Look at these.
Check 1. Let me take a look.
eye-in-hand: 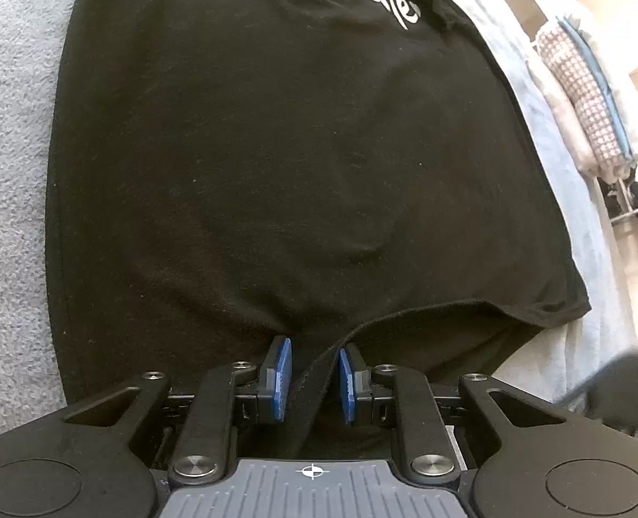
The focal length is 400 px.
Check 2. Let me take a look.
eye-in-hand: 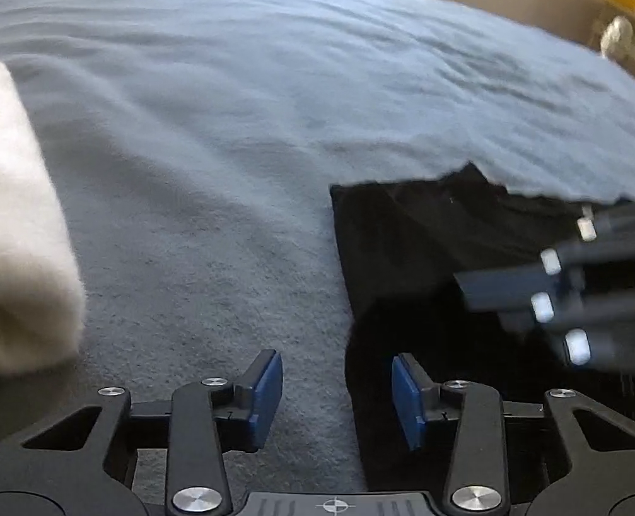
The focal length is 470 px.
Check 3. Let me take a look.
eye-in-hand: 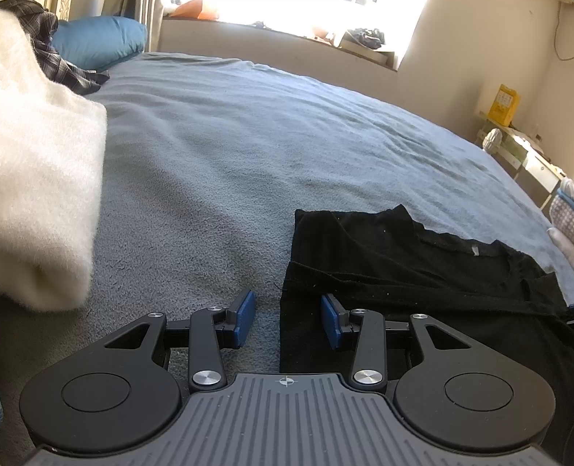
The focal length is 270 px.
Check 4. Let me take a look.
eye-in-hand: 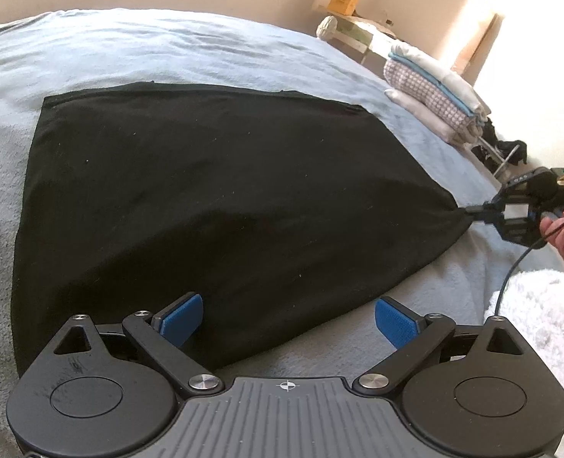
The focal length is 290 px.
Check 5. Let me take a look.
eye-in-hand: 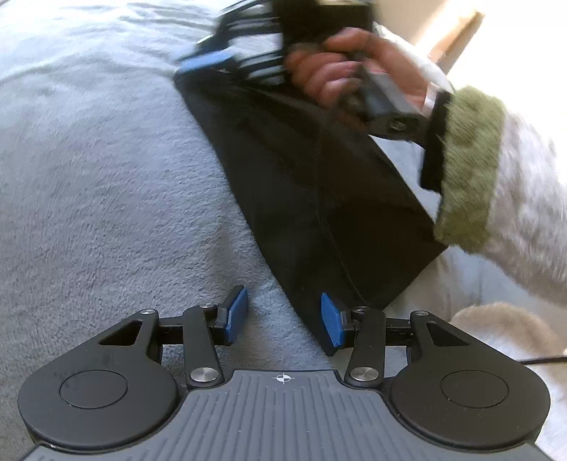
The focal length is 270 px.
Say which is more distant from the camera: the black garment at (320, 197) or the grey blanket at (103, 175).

the black garment

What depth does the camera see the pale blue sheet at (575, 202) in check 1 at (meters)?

0.457 metres

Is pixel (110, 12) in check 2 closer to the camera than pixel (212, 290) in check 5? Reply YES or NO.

NO

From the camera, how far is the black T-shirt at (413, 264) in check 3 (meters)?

0.209 metres

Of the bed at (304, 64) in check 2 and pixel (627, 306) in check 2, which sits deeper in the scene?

the bed at (304, 64) in check 2

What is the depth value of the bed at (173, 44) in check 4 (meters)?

0.405 metres

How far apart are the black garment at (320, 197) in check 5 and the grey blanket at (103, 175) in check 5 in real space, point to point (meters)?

0.157 metres

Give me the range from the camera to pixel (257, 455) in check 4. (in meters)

0.041 metres

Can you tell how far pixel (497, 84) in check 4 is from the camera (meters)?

1.168 metres

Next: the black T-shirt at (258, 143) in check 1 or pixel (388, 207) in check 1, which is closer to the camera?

the black T-shirt at (258, 143) in check 1

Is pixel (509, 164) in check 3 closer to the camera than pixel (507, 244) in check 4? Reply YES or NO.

NO

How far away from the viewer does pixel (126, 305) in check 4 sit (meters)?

0.125 metres

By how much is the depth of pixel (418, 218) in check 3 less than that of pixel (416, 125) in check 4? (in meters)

0.286 metres

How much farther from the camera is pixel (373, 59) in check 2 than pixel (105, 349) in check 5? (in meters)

0.403 metres

